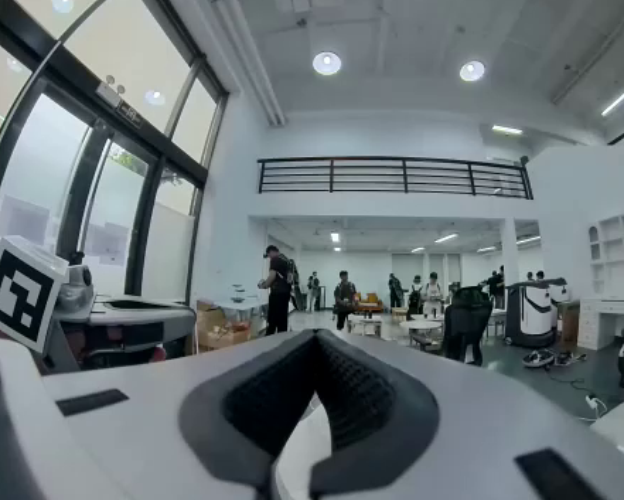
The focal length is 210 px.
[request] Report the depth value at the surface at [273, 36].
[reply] Somewhere near 3.08 meters.
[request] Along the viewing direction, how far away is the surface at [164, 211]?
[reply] Approximately 2.40 meters.
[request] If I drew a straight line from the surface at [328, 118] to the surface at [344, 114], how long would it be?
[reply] It's about 0.37 meters.
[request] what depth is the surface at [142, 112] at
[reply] Looks like 1.81 meters.
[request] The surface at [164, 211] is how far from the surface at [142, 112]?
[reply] Looks like 1.23 meters.
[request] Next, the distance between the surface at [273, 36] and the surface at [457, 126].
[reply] 4.56 meters
